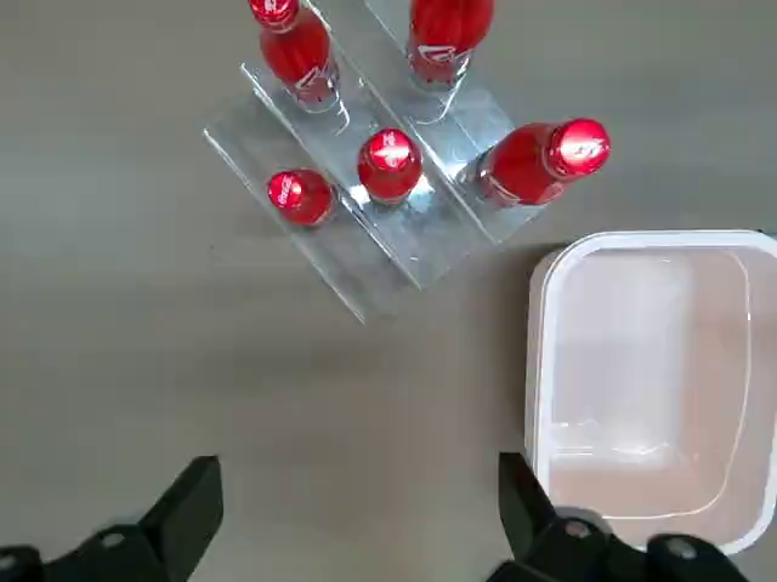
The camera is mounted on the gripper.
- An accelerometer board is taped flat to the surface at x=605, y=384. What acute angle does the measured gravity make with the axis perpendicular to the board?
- 1 deg
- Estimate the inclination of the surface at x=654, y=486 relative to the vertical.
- 8 deg
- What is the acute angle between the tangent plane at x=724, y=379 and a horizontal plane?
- 88 deg
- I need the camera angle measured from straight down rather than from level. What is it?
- 9 deg
